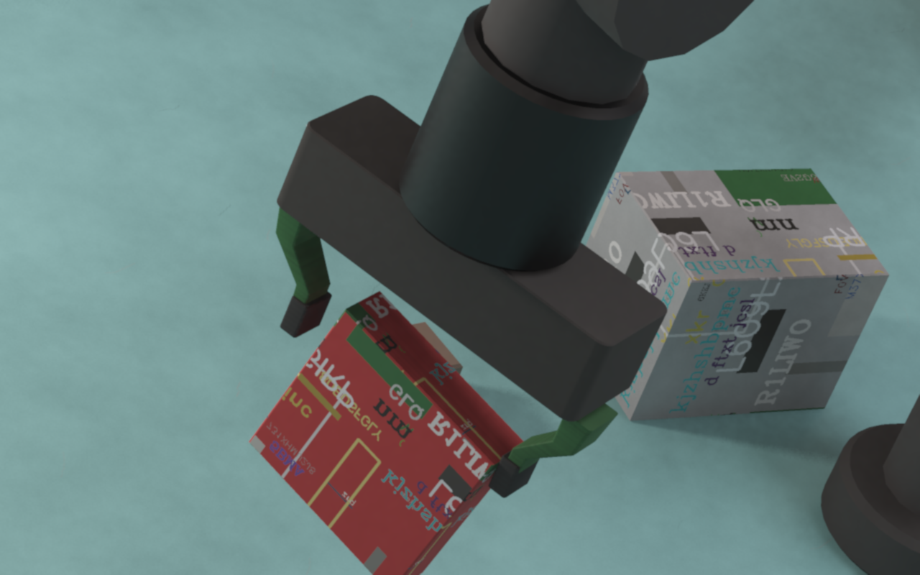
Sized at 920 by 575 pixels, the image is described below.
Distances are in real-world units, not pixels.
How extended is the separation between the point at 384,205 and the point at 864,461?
0.509 m

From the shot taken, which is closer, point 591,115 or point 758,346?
point 591,115

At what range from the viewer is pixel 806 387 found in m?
1.792

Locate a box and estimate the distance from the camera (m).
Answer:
(739, 287), 1.713 m

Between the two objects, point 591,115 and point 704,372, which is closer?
point 591,115

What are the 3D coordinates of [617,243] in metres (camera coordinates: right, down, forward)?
(0.083, -0.023, 1.755)

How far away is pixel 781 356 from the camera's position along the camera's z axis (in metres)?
1.766

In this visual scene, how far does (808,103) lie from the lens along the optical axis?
205.7 cm

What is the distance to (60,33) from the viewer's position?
1870 millimetres

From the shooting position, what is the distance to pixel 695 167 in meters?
1.961

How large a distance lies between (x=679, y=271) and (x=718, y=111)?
13.05 inches

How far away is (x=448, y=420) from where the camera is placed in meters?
1.324

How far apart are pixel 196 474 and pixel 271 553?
0.059 metres

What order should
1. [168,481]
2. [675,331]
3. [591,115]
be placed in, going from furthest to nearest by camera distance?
[675,331]
[168,481]
[591,115]

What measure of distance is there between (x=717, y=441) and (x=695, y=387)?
0.106 feet

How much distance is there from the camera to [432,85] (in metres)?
1.944

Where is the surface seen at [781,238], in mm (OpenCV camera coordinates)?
(168, -26, 1751)

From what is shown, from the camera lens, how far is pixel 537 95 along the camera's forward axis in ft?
4.025
